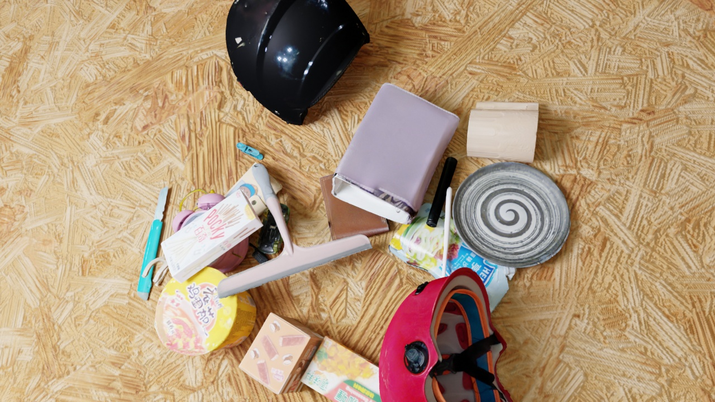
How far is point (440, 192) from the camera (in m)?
0.823
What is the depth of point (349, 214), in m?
0.860
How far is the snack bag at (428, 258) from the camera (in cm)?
80.6
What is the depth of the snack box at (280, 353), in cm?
79.4
